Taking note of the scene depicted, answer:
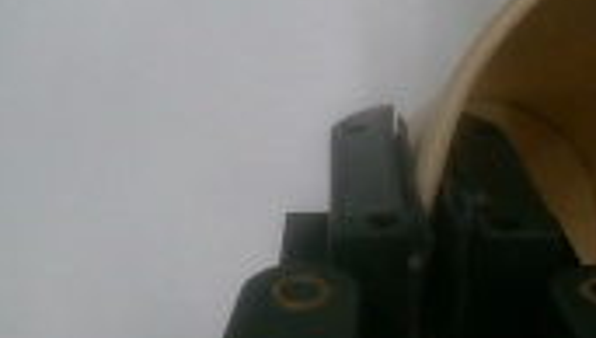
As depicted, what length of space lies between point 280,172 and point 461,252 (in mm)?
113

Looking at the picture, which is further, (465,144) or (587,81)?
(587,81)

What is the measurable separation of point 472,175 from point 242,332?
0.117 ft

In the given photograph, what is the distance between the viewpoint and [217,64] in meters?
0.19

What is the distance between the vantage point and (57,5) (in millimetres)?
189

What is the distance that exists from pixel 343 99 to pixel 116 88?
0.183 feet

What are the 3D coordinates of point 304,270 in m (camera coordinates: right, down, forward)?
(0.001, 0.010, 0.078)

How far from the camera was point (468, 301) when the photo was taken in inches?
3.00

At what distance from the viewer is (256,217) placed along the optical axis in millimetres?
187

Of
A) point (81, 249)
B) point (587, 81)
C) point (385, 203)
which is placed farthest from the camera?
point (81, 249)

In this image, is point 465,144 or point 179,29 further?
point 179,29

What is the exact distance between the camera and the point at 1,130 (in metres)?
0.19

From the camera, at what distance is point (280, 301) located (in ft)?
0.24

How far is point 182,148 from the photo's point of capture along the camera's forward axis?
187mm

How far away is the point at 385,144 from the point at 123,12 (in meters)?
0.11

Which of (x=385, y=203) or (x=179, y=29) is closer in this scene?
(x=385, y=203)

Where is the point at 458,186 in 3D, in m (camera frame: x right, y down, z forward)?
(0.018, 0.002, 0.086)

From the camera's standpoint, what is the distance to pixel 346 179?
0.300 feet

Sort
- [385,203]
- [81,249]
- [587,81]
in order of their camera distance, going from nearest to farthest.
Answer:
[385,203]
[587,81]
[81,249]

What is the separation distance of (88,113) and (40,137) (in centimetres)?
1.3

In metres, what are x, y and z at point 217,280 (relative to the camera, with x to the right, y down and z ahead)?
(-0.019, 0.027, 0.185)

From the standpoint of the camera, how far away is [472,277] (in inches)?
2.98
